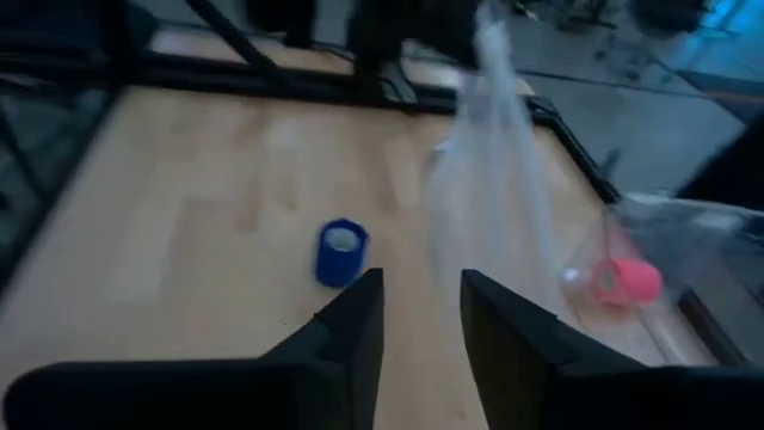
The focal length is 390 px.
Operator: What's the distance between the gripper's fingertips and the small blue cylinder located at (343, 237)? Report lengths in millimeters.
Robot: 292 mm
